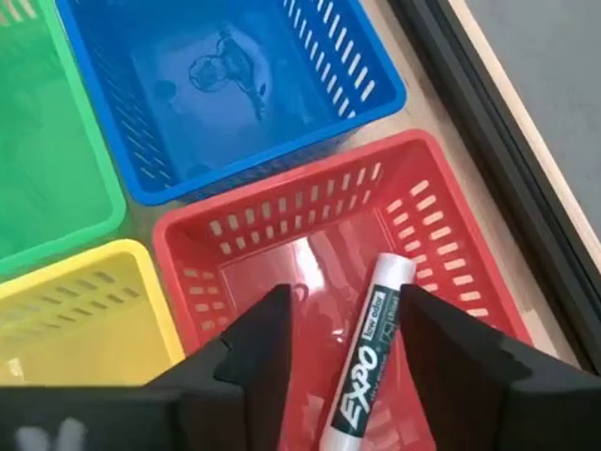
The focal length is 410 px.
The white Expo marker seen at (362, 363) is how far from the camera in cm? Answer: 17.6 cm
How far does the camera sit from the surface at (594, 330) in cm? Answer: 18.9 cm
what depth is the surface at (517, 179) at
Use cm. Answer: 20.3 cm
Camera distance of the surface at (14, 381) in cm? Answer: 17.8 cm
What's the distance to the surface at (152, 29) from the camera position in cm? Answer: 22.1 cm
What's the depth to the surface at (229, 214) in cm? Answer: 15.4 cm
